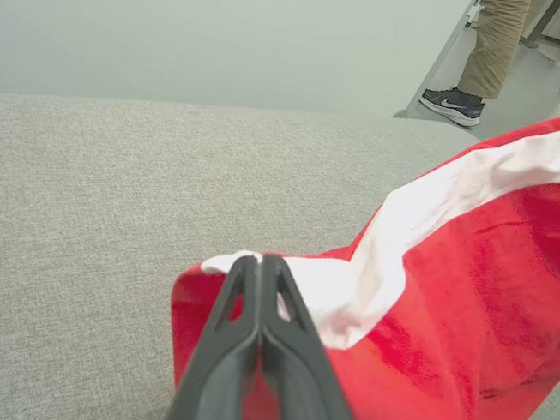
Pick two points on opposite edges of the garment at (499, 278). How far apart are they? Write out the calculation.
True size ≈ 13.5 cm
Endpoints: (437, 167), (557, 382)
Apparent size = √((557 - 437)² + (382 - 167)²) = 246 px
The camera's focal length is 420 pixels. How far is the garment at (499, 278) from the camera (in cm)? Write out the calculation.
Depth = focal length · true size / apparent size = 420 · 13.5 / 246 = 23.0 cm
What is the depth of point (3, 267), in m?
0.220
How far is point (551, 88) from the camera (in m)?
3.010
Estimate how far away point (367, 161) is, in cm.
43.8
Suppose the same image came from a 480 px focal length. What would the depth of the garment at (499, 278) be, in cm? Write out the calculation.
Depth = focal length · true size / apparent size = 480 · 13.5 / 246 = 26.3 cm
